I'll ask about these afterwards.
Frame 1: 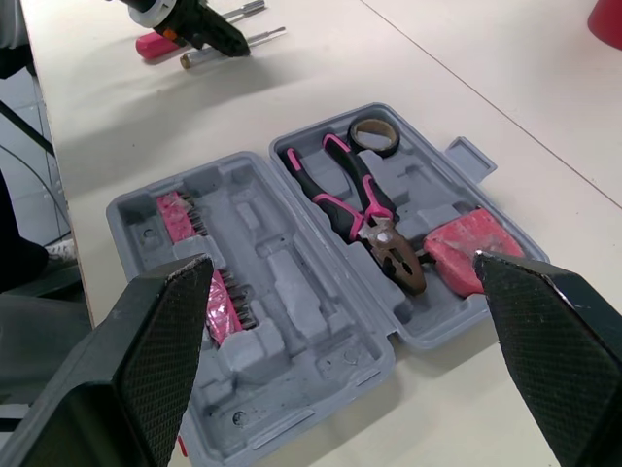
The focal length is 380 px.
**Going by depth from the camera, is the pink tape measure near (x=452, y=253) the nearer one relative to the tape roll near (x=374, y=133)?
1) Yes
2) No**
1

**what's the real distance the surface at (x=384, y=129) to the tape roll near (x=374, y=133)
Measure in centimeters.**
1.0 centimeters

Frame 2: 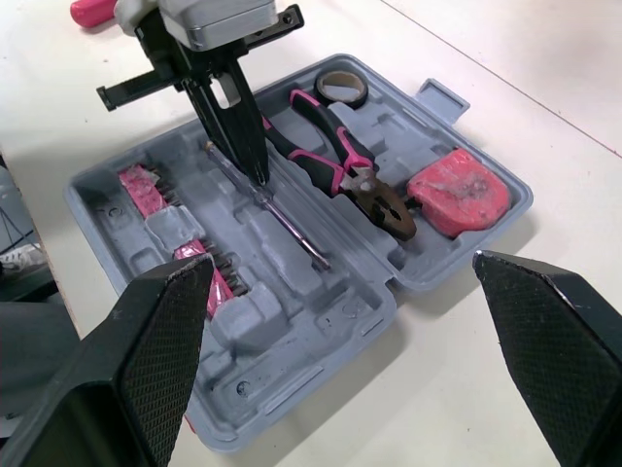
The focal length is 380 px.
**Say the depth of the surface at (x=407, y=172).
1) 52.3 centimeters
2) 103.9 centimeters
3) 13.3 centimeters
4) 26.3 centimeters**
4

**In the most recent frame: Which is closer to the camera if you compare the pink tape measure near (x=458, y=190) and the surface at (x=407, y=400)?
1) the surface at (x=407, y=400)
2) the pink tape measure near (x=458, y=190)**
1

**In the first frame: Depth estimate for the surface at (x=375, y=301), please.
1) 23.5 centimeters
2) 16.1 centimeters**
1

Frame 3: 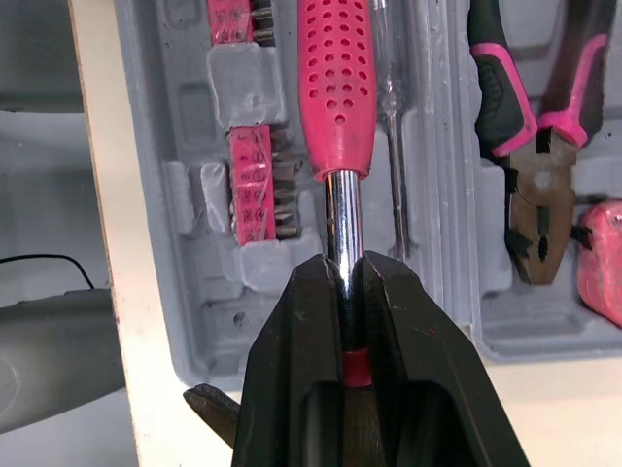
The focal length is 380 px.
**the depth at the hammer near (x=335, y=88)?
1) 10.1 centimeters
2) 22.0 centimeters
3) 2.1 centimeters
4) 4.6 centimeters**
1

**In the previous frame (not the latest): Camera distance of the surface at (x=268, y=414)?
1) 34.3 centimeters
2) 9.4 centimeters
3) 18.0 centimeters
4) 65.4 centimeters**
3

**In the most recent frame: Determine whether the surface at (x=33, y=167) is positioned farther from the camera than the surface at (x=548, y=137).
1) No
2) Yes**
2

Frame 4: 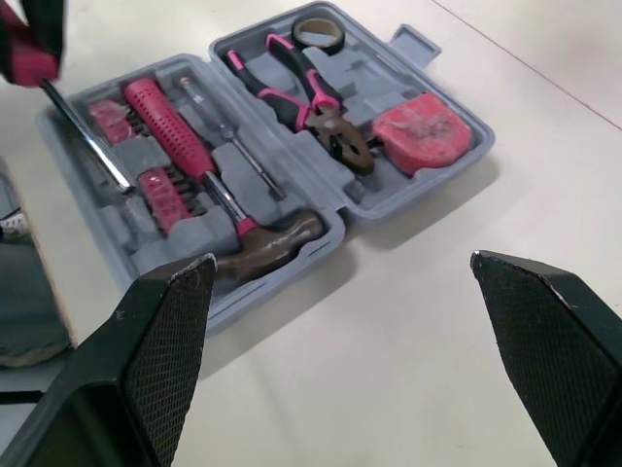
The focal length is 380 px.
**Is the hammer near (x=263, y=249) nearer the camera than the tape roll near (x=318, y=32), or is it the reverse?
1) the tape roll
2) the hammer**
2

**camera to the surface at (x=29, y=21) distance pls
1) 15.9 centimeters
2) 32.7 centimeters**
1

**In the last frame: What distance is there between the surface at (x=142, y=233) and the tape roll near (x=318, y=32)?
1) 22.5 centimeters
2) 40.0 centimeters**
1

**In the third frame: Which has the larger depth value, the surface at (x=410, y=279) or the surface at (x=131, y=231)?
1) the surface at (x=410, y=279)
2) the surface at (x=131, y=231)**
2

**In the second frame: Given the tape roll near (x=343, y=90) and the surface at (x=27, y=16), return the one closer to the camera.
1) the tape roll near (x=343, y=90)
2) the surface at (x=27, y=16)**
1

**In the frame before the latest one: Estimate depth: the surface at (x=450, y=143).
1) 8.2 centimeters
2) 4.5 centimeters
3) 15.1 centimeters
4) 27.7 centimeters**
3

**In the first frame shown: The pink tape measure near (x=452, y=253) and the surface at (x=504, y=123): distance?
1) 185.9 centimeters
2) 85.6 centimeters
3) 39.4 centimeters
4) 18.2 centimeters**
4

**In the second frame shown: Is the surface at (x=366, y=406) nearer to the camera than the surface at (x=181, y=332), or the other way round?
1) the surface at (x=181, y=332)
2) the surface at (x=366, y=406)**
1

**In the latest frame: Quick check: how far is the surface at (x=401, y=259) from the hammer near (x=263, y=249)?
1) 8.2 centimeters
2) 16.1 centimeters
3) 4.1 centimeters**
1

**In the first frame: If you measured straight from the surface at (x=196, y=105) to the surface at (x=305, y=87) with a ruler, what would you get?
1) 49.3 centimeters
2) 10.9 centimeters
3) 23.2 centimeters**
2

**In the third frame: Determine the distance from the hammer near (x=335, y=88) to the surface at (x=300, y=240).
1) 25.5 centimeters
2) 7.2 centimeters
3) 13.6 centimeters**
2

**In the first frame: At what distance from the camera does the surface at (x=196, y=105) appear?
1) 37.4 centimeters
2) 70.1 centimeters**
1

